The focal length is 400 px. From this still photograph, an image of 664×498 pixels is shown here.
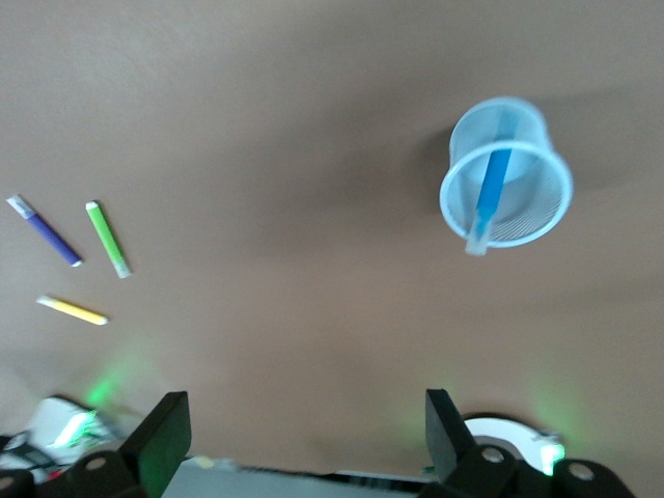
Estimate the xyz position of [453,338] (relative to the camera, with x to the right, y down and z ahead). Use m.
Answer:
(0.159, 0.117, 0.534)

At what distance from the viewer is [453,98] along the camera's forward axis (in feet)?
1.158

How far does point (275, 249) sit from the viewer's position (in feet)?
1.700

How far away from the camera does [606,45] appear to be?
302mm

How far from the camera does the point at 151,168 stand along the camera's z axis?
0.490 meters

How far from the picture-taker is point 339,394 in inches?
26.94

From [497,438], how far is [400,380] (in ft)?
0.518

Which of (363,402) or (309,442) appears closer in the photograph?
(363,402)

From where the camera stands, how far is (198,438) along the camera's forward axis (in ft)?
3.138

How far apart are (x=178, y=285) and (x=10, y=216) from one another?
0.287 meters

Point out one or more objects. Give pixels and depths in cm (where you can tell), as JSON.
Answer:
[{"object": "pale blue cup", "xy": [506, 171]}, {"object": "blue marker", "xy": [492, 187], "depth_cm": 31.9}]

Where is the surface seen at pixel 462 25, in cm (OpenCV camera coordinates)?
(10.2, -18.0, 31.9)

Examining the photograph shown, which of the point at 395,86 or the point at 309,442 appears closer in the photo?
the point at 395,86

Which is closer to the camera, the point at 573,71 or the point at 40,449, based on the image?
the point at 573,71

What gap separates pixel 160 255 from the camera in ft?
1.925

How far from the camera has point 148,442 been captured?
116 millimetres

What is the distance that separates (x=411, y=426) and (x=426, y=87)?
1.840ft

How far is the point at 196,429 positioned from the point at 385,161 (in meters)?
0.814
